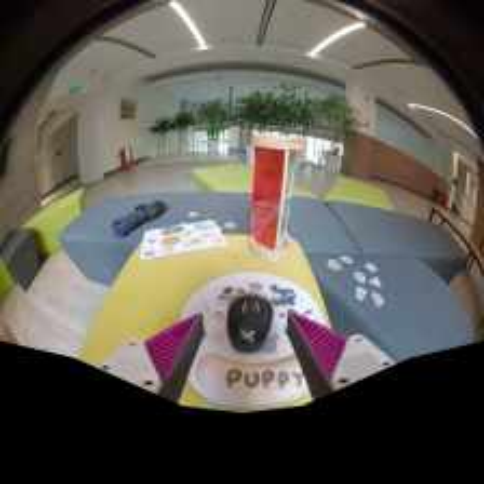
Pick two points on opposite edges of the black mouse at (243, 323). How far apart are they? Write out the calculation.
Physical size: about 5.6 cm
Edges: (227, 323), (271, 323)
Size in the image = 271 - 227 = 44 px
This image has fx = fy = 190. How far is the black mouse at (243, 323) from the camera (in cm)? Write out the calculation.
Depth = focal length * physical size / size in the image = 190 * 5.6 / 44 = 24.2 cm
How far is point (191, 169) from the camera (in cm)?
352.7
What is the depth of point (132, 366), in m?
0.065
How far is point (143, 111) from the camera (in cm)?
429.0
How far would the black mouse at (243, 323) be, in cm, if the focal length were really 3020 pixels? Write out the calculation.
Depth = focal length * physical size / size in the image = 3020 * 5.6 / 44 = 384.4 cm
